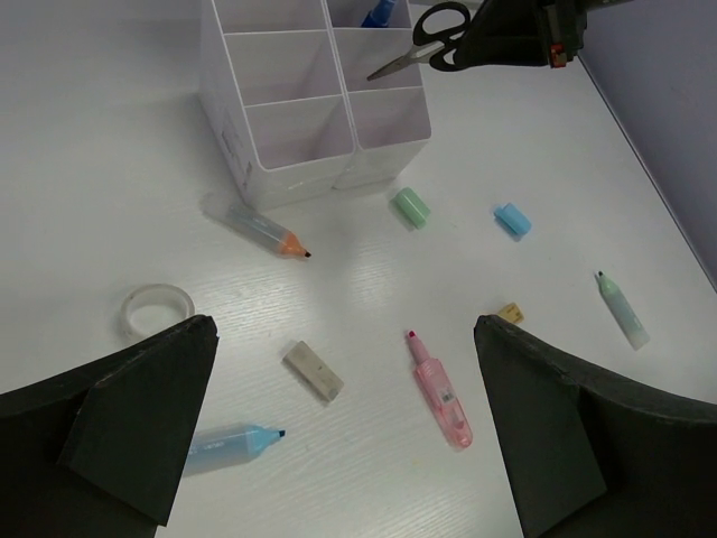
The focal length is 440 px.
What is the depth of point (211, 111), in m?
0.410
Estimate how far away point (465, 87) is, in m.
0.603
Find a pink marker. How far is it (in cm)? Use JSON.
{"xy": [439, 387], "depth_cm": 40.3}
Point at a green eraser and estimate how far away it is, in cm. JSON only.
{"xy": [411, 206], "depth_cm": 46.6}
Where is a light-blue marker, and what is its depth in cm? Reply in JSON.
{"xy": [230, 445], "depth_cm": 32.0}
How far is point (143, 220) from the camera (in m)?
0.367
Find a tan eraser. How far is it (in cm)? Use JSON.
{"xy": [312, 371], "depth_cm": 36.7}
